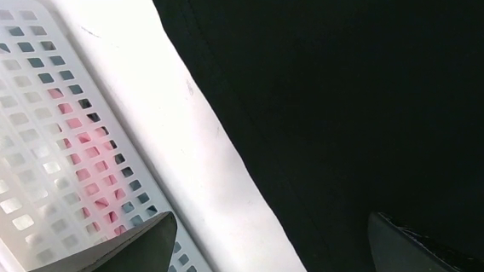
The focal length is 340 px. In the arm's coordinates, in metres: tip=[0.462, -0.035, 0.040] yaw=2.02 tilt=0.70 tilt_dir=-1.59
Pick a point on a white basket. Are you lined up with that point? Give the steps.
White basket: at (78, 187)
Where the gripper would land if lowered vertically: (300, 192)
Offset right in the picture ~ -0.121 m
Offset up in the picture ~ -0.016 m
Picture right, in the arm's axes = (cos(yaw), sin(yaw)) = (cos(2.02), sin(2.02)) = (-0.434, 0.901)
Picture up, in the arm's axes = (-sin(yaw), cos(yaw)) = (-0.901, -0.434)
Move = offset right * picture right + offset up * picture up = -0.121 * (-0.434, 0.901) + (-0.016) * (-0.901, -0.434) = (0.067, -0.102) m
Target = tip + move = (0.462, -0.035) + (0.067, -0.102) = (0.529, -0.137) m
Length of the move = sqrt(0.067**2 + (-0.102)**2) = 0.122 m
Lined up (within 0.02 m)? 0.122 >= 0.02, so no
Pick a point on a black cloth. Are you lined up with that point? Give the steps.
Black cloth: at (366, 91)
Where the gripper would land if lowered vertically: (300, 192)
Offset right in the picture ~ 0.025 m
Offset up in the picture ~ 0.056 m
Picture right, in the arm's axes = (cos(yaw), sin(yaw)) = (cos(2.02), sin(2.02)) = (-0.434, 0.901)
Picture up, in the arm's axes = (-sin(yaw), cos(yaw)) = (-0.901, -0.434)
Move = offset right * picture right + offset up * picture up = 0.025 * (-0.434, 0.901) + 0.056 * (-0.901, -0.434) = (-0.061, -0.002) m
Target = tip + move = (0.462, -0.035) + (-0.061, -0.002) = (0.401, -0.037) m
Length of the move = sqrt((-0.061)**2 + (-0.002)**2) = 0.061 m
Lined up (within 0.02 m)? 0.061 >= 0.02, so no
